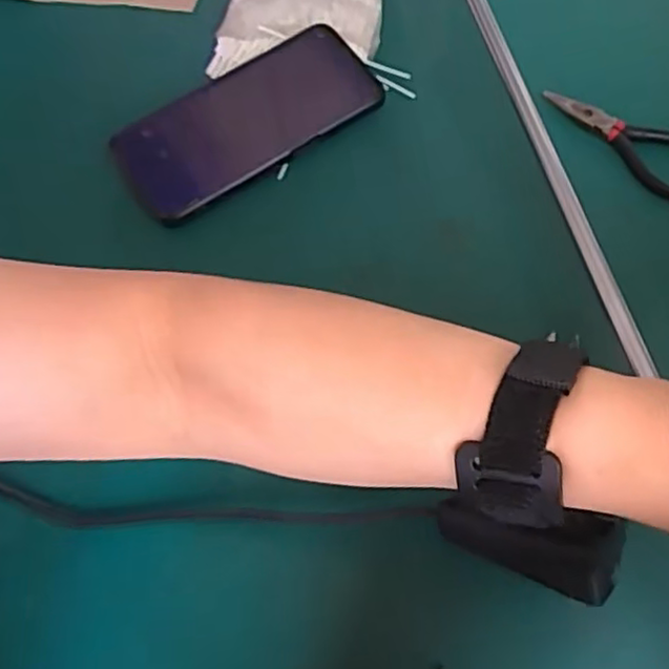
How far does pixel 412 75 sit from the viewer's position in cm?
47.4

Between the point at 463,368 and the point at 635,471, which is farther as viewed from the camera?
the point at 463,368

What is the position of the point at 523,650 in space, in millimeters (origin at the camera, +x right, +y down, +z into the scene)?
(84, 138, 302)

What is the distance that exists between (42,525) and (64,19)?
0.39m

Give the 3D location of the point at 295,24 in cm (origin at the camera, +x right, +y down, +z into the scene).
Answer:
(-2.3, -21.4, 49.7)

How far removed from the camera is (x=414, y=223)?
44.3 cm

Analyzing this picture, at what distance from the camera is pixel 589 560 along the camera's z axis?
0.25 metres

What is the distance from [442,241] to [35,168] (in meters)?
0.29

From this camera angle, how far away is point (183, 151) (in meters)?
0.46

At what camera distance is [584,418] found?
212 mm

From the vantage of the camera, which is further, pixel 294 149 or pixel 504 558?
pixel 294 149

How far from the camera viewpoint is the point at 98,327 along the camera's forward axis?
263 mm

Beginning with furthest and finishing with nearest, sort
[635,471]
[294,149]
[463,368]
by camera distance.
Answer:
[294,149] > [463,368] > [635,471]

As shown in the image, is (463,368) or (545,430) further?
(463,368)

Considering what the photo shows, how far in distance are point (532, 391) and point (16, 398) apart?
16.6 cm

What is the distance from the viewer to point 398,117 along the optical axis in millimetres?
471

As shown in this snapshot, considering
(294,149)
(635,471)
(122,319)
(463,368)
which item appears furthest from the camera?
(294,149)

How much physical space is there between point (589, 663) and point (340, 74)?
373 mm

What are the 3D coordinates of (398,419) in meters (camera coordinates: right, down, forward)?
(0.023, 0.029, 0.242)

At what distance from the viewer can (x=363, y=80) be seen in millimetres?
468

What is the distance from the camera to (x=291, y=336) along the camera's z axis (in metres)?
0.26

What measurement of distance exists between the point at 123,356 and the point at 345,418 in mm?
80
